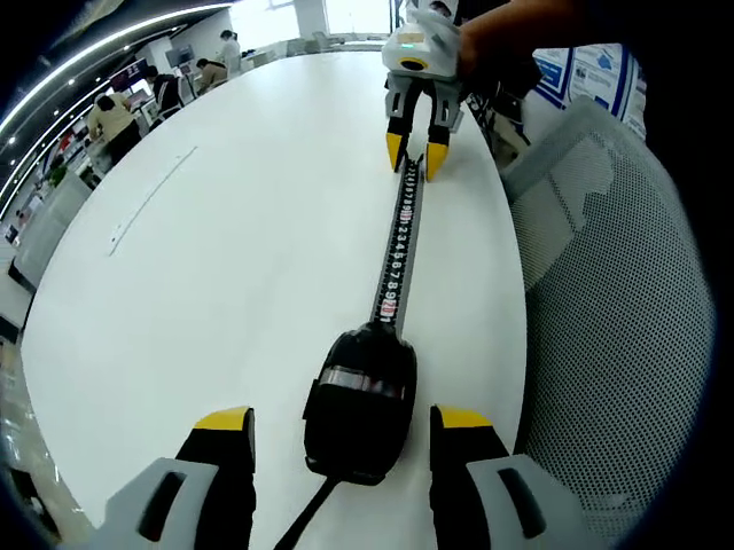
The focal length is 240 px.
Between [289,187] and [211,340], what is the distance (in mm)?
202

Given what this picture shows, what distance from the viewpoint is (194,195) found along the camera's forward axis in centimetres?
30.8

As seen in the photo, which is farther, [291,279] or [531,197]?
[531,197]

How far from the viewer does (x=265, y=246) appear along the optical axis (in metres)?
0.238

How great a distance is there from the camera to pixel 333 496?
131 millimetres

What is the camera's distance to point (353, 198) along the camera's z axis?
10.15 inches

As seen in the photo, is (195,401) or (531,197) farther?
(531,197)

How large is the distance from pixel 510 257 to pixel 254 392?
0.269 m

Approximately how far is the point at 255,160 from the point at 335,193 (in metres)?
0.175

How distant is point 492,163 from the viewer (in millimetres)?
281

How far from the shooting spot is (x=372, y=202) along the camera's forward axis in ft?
0.829

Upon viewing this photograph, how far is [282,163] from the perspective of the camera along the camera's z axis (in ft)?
1.014

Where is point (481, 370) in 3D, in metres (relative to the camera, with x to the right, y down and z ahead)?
(0.101, 0.064, 0.165)

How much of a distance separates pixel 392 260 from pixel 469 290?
0.074m

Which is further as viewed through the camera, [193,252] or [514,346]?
[193,252]

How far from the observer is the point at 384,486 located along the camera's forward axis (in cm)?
13.3

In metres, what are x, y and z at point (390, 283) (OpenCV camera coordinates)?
(0.031, -0.005, 0.204)
